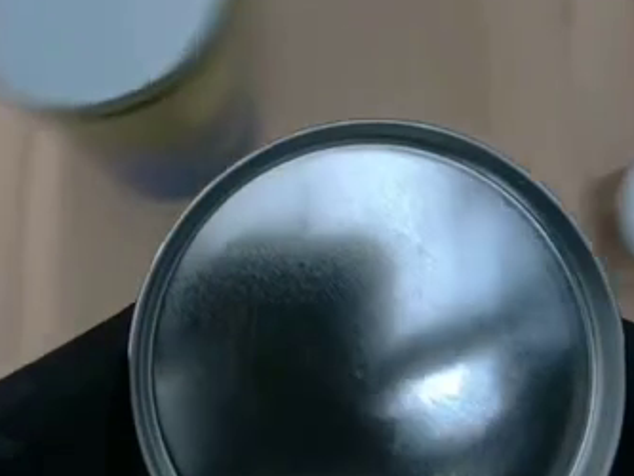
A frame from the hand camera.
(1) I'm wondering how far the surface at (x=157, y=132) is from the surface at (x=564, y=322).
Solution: It's about 5 inches.
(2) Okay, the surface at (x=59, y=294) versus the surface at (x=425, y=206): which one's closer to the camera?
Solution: Pretty sure it's the surface at (x=425, y=206).
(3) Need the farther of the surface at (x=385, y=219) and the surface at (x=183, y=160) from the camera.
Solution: The surface at (x=183, y=160) is the more distant one.
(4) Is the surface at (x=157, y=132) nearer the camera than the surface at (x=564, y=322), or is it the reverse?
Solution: The surface at (x=564, y=322) is nearer.
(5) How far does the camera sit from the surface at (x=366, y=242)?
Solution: The camera is 4 inches from the surface at (x=366, y=242).
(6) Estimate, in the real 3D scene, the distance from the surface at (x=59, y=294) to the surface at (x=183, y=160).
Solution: Somewhere around 8 inches.
